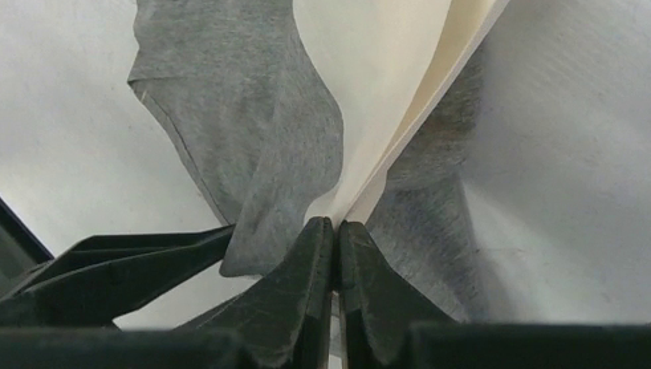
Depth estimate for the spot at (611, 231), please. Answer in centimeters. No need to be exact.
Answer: 19 centimetres
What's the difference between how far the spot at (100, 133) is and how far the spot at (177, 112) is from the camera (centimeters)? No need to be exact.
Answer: 6 centimetres
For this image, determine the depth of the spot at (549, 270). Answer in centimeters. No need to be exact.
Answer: 21 centimetres
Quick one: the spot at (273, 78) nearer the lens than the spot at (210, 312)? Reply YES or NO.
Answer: YES
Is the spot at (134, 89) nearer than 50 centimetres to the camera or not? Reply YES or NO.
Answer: YES
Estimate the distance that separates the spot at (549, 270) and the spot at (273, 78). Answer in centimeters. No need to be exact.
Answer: 14 centimetres
